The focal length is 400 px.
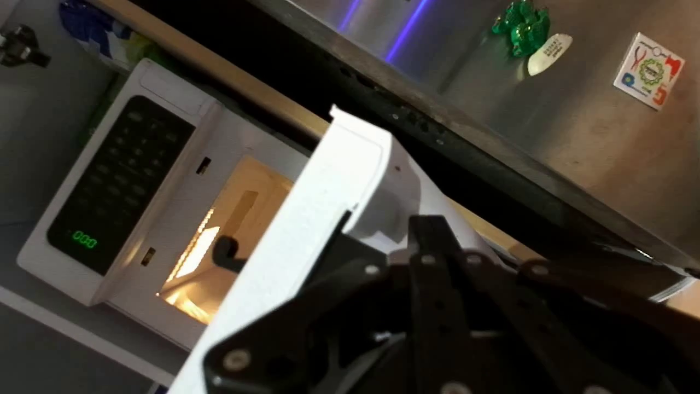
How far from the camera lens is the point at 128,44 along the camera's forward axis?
47.9cm

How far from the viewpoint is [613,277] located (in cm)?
51.3

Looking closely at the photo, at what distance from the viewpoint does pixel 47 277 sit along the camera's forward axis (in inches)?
17.60

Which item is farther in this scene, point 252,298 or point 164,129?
point 164,129

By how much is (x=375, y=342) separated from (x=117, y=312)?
0.499 m

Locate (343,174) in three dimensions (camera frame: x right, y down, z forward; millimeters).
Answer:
(-4, -9, 163)

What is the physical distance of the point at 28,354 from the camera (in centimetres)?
59.7

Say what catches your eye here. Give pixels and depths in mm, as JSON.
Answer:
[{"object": "green display", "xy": [85, 239], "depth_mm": 450}]

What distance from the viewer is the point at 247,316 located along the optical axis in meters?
0.162

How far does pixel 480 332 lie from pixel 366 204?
6.8 cm

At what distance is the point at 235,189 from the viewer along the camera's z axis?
514mm

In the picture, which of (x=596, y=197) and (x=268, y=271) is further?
(x=596, y=197)

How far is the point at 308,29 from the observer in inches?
14.65

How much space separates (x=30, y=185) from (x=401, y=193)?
650 millimetres

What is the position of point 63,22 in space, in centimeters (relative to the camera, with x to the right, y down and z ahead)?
(-34.9, -21.1, 48.4)

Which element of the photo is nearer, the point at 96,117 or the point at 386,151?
the point at 386,151

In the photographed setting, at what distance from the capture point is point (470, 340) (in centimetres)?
8.5

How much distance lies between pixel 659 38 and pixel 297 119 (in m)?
0.373
